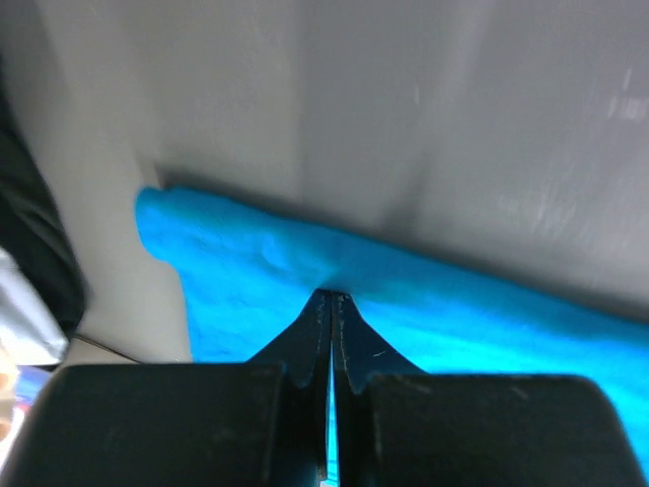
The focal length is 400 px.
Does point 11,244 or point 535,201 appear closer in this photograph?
point 535,201

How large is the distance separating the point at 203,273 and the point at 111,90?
0.219ft

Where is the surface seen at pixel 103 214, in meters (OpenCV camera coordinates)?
(-0.090, -0.012, 0.157)

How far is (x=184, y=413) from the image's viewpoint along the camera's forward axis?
32 mm

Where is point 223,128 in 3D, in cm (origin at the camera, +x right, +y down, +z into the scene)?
(-3.0, -3.2, 11.0)

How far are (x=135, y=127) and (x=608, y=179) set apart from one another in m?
0.127

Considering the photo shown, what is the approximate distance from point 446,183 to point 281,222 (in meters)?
0.052

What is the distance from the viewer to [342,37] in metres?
0.084

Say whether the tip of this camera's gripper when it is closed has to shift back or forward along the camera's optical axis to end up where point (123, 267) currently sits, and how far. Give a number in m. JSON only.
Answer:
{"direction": "forward", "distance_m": 0.033}

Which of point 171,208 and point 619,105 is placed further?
point 171,208

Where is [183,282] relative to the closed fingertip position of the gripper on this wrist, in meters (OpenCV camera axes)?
(-0.059, -0.004, 0.008)

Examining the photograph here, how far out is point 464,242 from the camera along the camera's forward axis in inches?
4.40

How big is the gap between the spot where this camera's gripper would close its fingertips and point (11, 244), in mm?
132

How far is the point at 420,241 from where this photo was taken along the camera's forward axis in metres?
0.117

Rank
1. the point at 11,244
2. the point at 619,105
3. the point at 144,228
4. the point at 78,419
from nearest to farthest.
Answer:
the point at 78,419 < the point at 619,105 < the point at 144,228 < the point at 11,244

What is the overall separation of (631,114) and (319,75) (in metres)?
0.065

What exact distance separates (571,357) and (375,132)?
3.56 inches

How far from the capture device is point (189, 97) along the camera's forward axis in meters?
0.106

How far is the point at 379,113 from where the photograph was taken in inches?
3.66

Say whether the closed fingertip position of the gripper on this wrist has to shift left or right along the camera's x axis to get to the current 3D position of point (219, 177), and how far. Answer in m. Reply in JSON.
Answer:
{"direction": "left", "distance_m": 0.035}

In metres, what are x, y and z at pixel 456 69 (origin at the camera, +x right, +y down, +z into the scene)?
(0.026, -0.036, 0.081)

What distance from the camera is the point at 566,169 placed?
0.291 feet

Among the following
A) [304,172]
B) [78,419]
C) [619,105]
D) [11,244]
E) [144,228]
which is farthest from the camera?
[11,244]

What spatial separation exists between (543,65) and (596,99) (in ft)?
0.042

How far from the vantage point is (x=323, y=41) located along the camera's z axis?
0.280 feet

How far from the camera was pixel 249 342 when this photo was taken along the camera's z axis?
0.173 metres
